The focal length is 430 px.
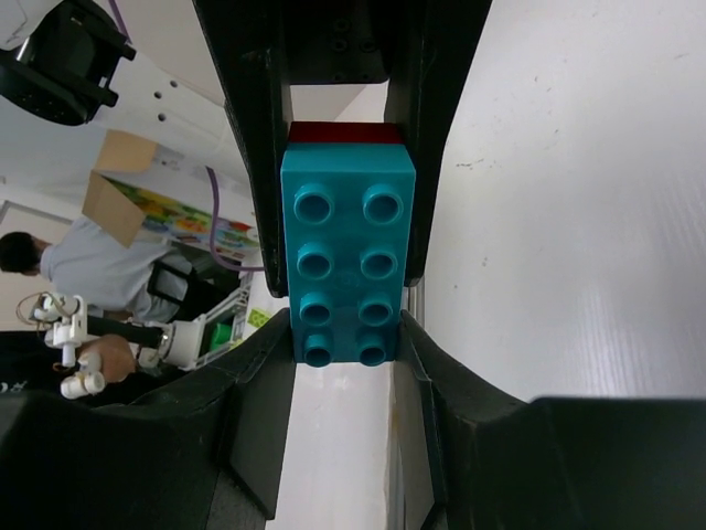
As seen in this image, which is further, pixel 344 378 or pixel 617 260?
pixel 344 378

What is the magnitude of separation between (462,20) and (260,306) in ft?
2.60

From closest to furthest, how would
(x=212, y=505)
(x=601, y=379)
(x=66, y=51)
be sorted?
(x=212, y=505)
(x=601, y=379)
(x=66, y=51)

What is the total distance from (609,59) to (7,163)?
3058mm

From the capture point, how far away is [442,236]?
47.4 centimetres

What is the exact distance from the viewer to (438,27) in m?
0.10

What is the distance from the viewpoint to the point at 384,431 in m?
0.45

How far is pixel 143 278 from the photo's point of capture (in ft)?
7.50

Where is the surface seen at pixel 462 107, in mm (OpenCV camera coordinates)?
(119, -184, 516)

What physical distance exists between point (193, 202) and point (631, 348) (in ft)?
2.52

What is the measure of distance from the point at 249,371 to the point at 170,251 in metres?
2.56

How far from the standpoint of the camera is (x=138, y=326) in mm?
1058

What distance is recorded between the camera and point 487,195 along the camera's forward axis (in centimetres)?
43.5

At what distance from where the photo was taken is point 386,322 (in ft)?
0.42

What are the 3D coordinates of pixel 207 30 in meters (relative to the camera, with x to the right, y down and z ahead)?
(-0.035, -0.052, 0.096)

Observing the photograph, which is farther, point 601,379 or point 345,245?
point 601,379

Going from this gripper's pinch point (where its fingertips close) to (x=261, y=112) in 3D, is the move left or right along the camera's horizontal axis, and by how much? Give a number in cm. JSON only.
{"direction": "left", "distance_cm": 1.9}

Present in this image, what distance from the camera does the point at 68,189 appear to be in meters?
2.63

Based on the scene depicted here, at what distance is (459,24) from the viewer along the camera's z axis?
4.03 inches

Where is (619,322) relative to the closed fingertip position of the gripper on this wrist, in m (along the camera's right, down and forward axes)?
(0.179, 0.022, 0.141)

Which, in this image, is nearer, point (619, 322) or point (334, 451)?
point (619, 322)

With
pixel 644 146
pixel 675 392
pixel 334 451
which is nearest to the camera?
pixel 675 392

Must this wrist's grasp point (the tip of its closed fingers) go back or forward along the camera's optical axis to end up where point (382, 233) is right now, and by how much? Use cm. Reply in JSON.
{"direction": "back", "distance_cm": 3.8}

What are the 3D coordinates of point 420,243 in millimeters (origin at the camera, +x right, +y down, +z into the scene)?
(17, -5, 125)

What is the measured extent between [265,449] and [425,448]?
0.04 meters

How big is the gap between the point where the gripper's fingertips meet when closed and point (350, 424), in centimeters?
38.9

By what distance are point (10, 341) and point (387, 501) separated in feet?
3.00
